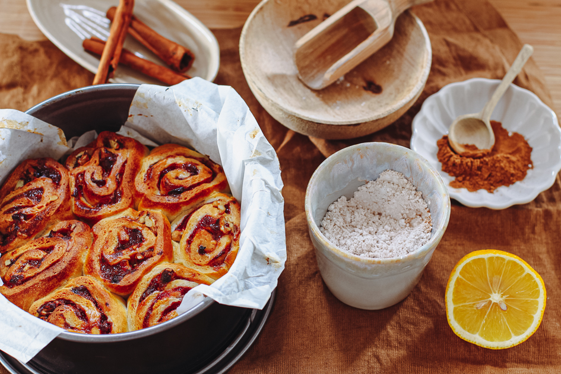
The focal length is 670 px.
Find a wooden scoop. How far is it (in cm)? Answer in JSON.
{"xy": [481, 120], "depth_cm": 48.9}
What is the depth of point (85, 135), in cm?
44.6
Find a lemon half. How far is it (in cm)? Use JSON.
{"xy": [494, 299], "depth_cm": 40.0}
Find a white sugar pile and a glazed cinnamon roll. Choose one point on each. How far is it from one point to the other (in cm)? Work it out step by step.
White sugar pile: at (380, 218), depth ≈ 41.0 cm
Glazed cinnamon roll: at (82, 308), depth ≈ 36.5 cm
Offset across the image ≈ 17.5 cm
Depth offset = 41.0 - 36.5 = 4.5 cm
Straight-line distance = √(offset across the image² + depth offset²) = √(17.5² + 4.5²) = 18.1 cm
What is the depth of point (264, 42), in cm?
52.4
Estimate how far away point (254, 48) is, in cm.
51.5
